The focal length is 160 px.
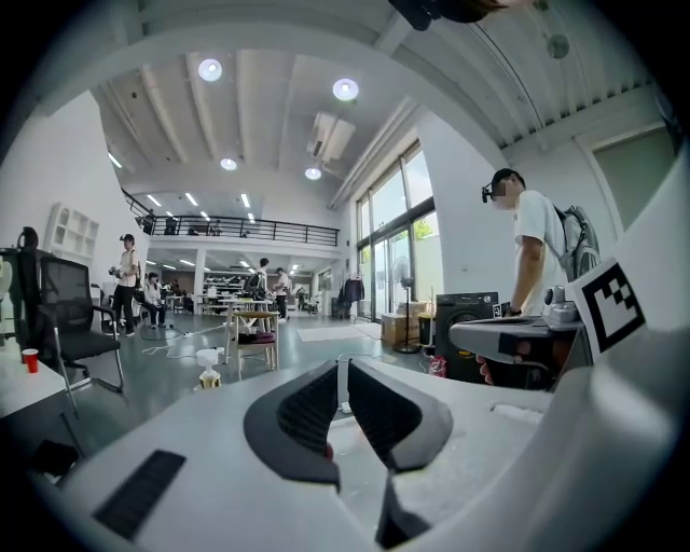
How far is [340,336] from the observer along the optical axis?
3125 millimetres

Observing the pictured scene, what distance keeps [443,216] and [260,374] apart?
3237 millimetres

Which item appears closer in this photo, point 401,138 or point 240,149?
point 401,138

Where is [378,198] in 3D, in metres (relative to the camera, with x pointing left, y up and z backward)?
(-1.054, 2.370, -4.553)

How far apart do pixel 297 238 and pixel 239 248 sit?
2.051 meters

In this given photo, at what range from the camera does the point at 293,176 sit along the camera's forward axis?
5.805 meters

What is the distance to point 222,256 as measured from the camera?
5.365 m

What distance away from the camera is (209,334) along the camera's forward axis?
97.99 inches

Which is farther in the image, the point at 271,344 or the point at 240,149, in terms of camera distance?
the point at 240,149

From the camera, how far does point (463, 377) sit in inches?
47.14

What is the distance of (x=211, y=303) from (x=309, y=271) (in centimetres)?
379.9

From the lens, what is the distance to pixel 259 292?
202.2 centimetres

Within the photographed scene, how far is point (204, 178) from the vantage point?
4607mm

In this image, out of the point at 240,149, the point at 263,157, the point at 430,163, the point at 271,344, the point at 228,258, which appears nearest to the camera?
the point at 271,344

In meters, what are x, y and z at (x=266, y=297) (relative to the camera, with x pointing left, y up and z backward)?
(1.033, -0.257, -2.074)

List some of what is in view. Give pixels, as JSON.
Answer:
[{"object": "thin pale strip", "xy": [342, 389]}]

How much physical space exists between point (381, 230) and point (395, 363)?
3.341m

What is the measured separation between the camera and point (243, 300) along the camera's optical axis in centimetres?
167.3
